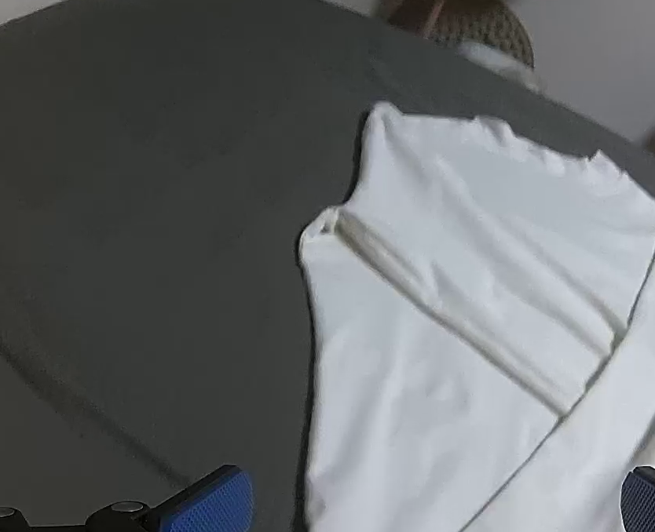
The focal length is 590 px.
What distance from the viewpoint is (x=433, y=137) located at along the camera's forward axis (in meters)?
0.551

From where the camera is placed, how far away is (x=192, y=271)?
0.348 m

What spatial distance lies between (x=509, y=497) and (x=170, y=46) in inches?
20.69

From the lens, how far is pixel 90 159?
400 millimetres

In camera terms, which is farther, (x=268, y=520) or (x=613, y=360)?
(x=613, y=360)

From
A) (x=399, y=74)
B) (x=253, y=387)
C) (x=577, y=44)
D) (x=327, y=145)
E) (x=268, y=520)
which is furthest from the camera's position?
(x=577, y=44)

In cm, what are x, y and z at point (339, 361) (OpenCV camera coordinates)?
(0.6, 5.3, 32.5)

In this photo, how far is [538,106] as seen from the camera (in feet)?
2.382

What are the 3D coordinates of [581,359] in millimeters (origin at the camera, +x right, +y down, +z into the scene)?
(173, 63, 374)

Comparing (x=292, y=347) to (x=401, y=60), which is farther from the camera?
(x=401, y=60)

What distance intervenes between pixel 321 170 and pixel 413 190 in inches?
2.96

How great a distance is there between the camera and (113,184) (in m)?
0.386

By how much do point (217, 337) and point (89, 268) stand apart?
0.089 meters

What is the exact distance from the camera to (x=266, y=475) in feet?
0.859

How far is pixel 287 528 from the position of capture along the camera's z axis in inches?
9.62

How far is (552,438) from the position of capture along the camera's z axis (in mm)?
315

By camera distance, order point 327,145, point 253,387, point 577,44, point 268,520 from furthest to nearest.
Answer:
point 577,44, point 327,145, point 253,387, point 268,520

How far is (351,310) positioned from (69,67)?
0.363 m

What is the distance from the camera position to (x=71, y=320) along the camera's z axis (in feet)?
0.970

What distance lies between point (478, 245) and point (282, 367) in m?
0.199

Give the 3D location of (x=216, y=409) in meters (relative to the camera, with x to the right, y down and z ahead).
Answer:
(-0.056, 0.069, 0.282)

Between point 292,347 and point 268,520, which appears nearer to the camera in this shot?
point 268,520

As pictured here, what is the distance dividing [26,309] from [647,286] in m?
0.478
